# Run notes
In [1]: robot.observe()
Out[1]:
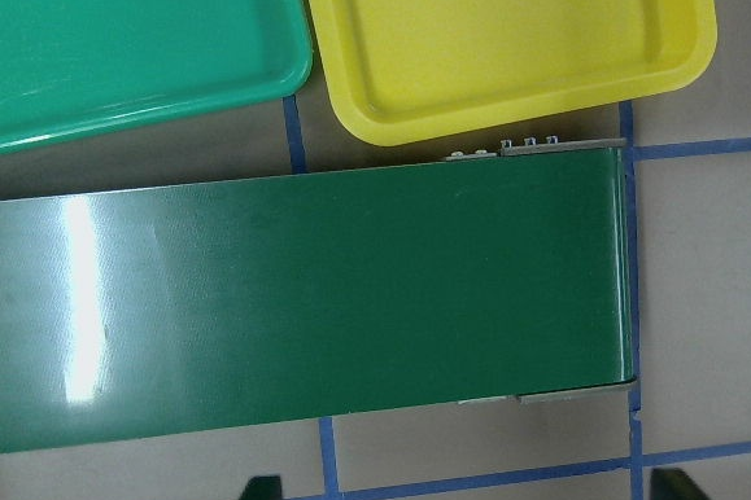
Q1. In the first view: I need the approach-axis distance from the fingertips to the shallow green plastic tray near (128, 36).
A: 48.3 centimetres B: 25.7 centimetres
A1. B

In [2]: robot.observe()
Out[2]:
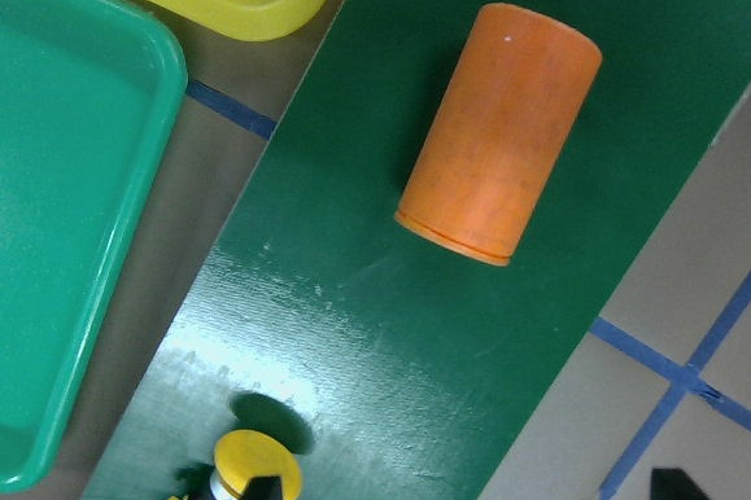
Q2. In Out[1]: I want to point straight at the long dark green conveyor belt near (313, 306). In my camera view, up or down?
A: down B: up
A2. B

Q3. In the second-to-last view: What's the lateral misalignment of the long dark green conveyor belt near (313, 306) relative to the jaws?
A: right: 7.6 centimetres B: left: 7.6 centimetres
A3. B

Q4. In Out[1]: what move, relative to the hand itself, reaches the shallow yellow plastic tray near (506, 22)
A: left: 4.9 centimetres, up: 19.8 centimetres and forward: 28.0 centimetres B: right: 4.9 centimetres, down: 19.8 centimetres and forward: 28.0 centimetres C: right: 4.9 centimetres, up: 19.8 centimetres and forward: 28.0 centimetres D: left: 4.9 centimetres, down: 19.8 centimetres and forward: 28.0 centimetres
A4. C

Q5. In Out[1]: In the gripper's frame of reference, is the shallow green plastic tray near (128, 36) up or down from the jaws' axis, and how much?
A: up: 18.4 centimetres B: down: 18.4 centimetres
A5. A

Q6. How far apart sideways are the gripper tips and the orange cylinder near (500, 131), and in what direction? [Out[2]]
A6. Right: 1.6 centimetres

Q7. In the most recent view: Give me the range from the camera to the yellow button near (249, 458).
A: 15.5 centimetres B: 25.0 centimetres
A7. B

